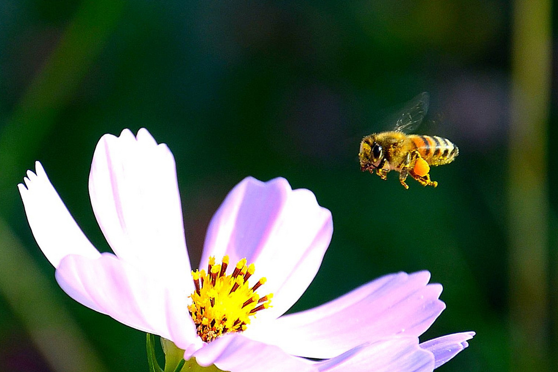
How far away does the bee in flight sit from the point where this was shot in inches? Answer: It's 8.0 inches away.
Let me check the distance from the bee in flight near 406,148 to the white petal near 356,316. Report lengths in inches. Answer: The distance is about 2.1 inches.
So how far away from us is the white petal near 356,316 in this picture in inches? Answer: Approximately 6.2 inches.
